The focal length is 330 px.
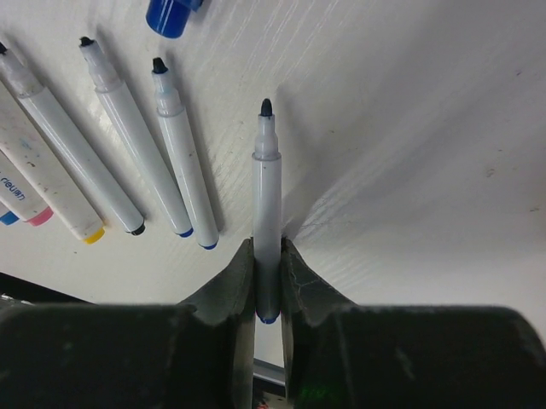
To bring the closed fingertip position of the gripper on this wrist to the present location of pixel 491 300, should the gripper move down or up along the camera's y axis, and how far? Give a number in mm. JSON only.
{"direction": "down", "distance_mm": 30}

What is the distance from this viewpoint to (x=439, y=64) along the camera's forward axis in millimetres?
82

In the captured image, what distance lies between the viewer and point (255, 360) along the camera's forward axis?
30.5 cm

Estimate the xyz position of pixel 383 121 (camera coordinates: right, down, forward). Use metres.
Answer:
(0.032, -0.025, 0.097)

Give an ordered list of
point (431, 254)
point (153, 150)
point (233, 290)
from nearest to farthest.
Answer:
point (233, 290) < point (153, 150) < point (431, 254)

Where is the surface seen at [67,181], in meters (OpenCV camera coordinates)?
(-0.084, -0.010, 0.135)

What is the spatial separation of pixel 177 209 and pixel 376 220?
0.079 meters

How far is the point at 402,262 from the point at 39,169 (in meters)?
0.154

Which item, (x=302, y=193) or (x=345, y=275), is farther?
(x=345, y=275)

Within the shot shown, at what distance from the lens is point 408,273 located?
15.6cm

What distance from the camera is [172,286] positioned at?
0.679 feet

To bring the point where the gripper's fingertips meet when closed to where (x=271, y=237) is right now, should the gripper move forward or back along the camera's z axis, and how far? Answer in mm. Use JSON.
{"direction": "back", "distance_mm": 34}

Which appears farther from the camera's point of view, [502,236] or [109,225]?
[109,225]

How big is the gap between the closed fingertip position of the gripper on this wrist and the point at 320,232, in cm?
2.4

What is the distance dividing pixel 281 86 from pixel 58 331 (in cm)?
7.9

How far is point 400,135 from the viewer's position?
0.327 feet

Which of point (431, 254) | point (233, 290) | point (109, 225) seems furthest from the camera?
point (109, 225)

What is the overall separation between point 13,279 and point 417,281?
282mm

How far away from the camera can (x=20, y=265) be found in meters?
0.220

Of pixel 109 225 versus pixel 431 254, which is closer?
pixel 431 254

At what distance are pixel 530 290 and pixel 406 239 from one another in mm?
71

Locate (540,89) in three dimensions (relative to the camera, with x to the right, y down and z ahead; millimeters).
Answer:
(68, -29, 83)

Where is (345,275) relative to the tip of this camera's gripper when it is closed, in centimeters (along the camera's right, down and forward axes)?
(3.8, 1.8, 1.7)

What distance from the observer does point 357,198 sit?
0.403 ft

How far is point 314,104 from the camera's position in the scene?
0.096 metres

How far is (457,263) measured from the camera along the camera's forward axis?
0.474ft

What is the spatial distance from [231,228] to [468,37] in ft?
0.354
